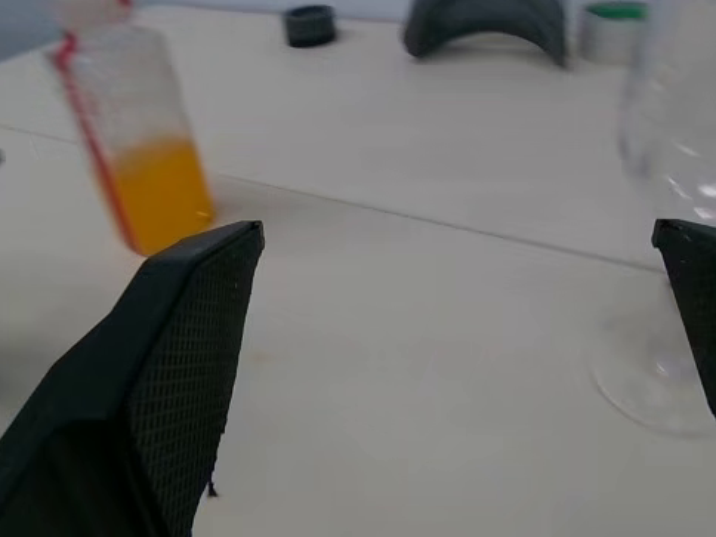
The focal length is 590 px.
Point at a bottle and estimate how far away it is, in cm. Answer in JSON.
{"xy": [110, 61], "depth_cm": 30.4}
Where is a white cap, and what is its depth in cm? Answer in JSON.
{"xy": [93, 5], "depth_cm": 29.7}
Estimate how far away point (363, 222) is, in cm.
37.8
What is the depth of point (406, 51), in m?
0.624
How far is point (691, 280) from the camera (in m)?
0.093
